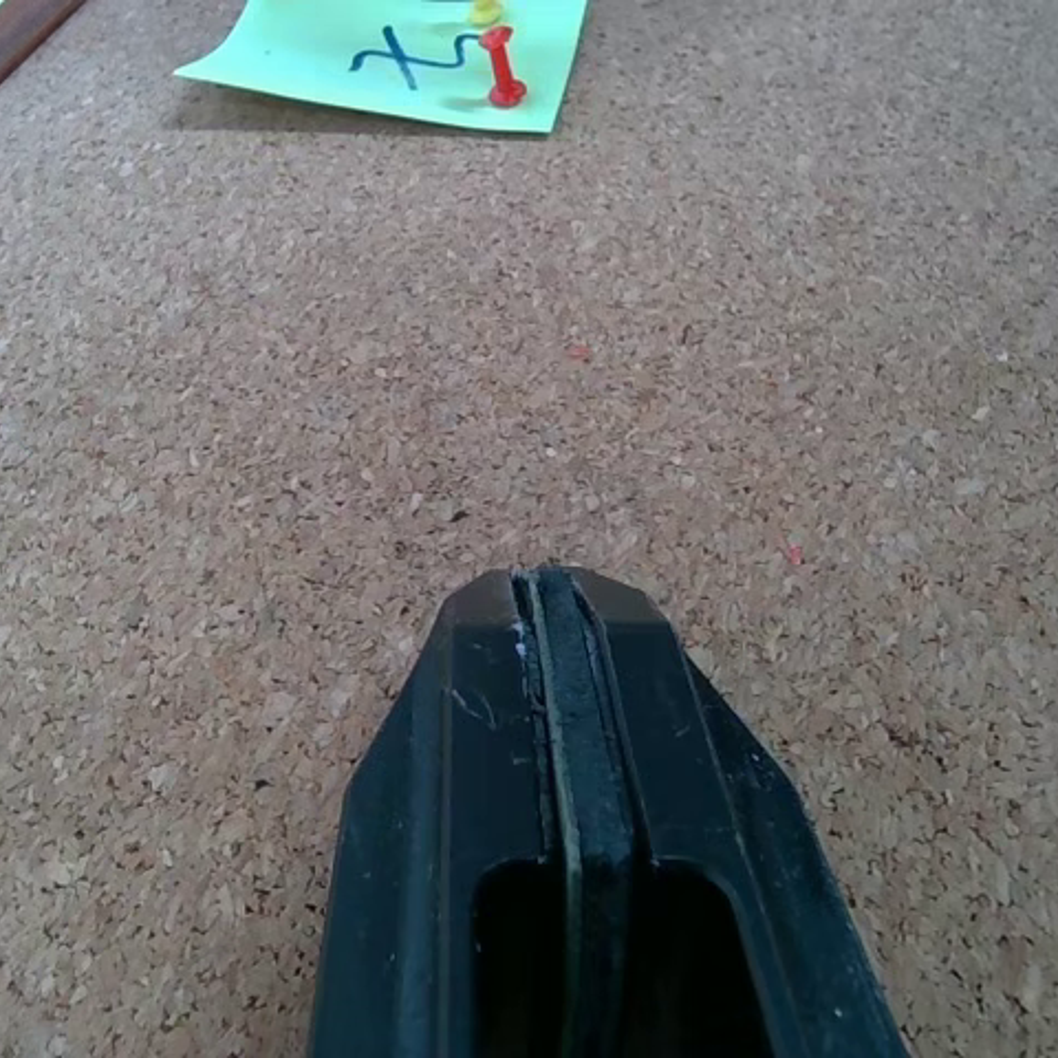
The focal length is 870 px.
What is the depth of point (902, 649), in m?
0.10
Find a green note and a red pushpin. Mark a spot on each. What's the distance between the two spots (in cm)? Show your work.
Green note: at (384, 56), depth ≈ 18.2 cm
Red pushpin: at (508, 93), depth ≈ 16.9 cm
Gap in the image plane ≈ 2.9 cm
Depth gap = 18.2 − 16.9 = 1.3 cm
Distance = √(gap in the image plane² + depth gap²) = √(2.9² + 1.3²) = 3.2 cm
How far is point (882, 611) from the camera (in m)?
0.10
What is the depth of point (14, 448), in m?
0.13
